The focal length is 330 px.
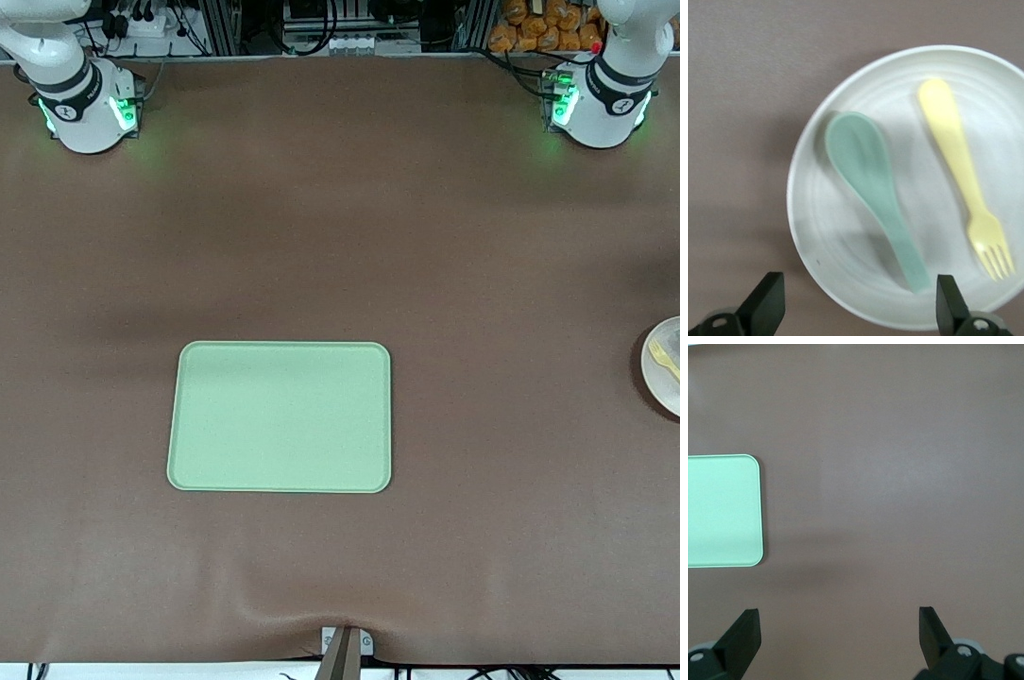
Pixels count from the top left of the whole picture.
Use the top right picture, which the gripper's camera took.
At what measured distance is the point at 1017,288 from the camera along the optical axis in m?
0.237

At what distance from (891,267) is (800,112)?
13.5 cm

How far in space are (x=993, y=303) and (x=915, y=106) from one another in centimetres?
15.8

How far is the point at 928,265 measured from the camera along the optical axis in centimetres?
25.7

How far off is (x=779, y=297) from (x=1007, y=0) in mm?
238

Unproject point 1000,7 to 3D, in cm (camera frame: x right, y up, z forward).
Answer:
(10.1, 11.3, 22.6)

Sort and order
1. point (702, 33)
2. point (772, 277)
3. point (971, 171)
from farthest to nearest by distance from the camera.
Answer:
point (971, 171) > point (702, 33) > point (772, 277)

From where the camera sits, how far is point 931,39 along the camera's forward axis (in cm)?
22.7

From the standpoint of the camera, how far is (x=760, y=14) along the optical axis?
21.4 centimetres

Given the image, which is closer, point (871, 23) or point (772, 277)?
point (772, 277)

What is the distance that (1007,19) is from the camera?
22.9 centimetres

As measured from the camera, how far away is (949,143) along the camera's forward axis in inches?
9.24

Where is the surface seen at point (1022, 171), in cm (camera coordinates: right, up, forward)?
(12.9, -0.3, 24.8)

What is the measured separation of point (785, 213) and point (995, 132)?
16.5 centimetres

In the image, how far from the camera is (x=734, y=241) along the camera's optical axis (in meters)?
0.240

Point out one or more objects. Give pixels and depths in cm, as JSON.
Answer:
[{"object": "fork", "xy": [965, 175], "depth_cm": 23.9}, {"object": "spoon", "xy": [877, 195], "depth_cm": 23.5}]

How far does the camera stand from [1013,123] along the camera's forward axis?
0.240 meters

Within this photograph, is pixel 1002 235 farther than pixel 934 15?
Yes
